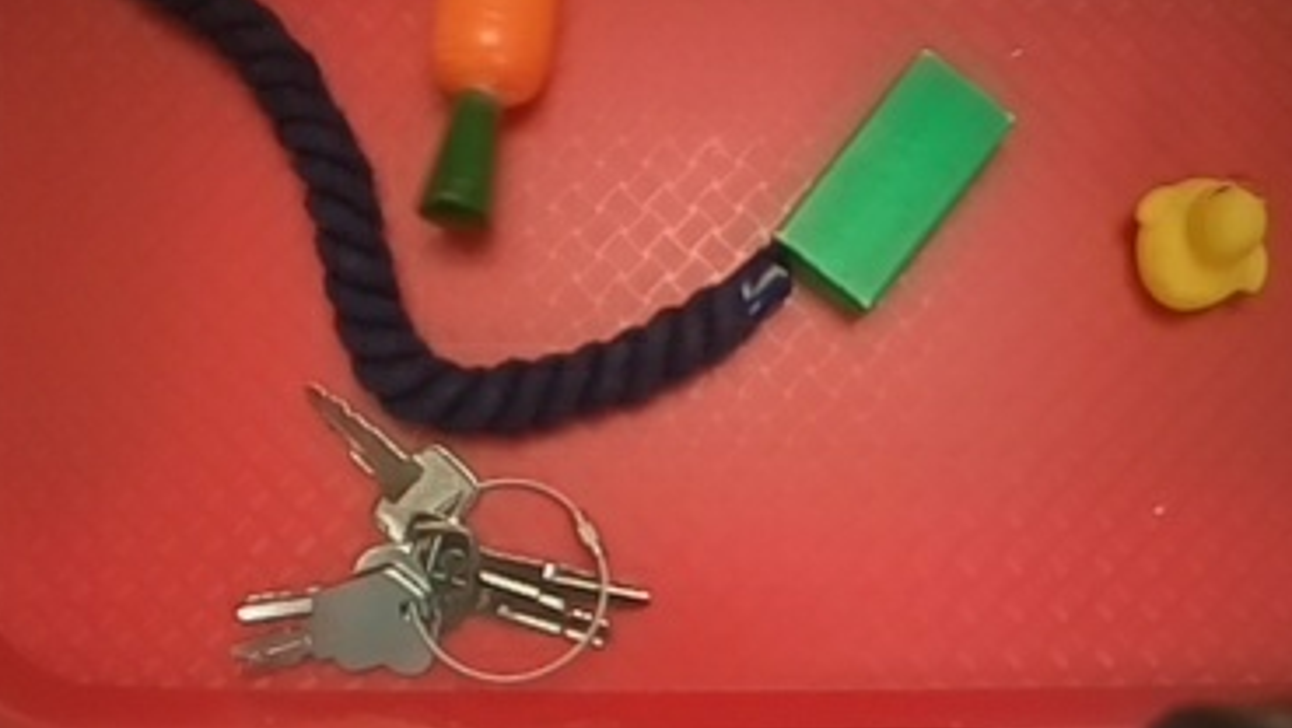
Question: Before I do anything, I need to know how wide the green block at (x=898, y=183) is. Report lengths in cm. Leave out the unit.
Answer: 3.0

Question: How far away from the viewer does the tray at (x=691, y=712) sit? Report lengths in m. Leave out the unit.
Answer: 0.273

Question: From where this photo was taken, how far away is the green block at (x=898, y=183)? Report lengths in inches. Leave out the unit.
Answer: 10.9

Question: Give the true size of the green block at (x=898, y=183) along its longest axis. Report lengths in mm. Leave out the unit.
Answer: 62

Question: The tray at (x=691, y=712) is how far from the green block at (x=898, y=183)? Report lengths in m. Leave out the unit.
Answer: 0.136

